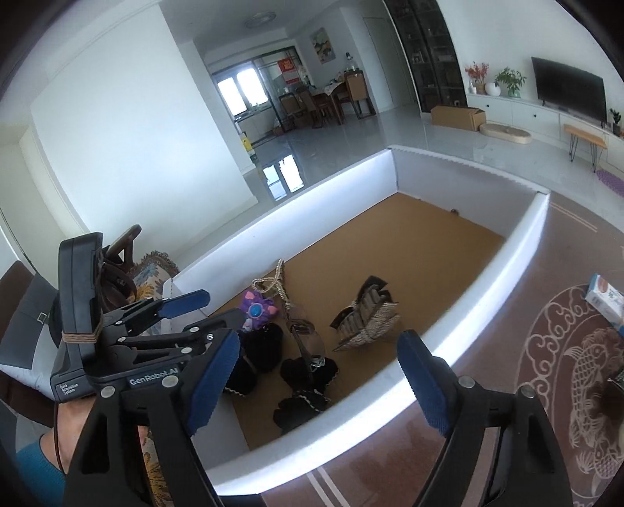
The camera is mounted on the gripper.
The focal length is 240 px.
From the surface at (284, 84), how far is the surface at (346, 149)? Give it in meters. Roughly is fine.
3.35 meters
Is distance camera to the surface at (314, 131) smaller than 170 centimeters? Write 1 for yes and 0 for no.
0
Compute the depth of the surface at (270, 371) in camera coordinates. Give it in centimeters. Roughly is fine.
25 centimeters
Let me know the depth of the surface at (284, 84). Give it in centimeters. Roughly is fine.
405 centimeters
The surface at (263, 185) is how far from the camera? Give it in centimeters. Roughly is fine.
243 centimeters
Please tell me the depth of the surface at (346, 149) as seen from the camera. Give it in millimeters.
2345 millimeters
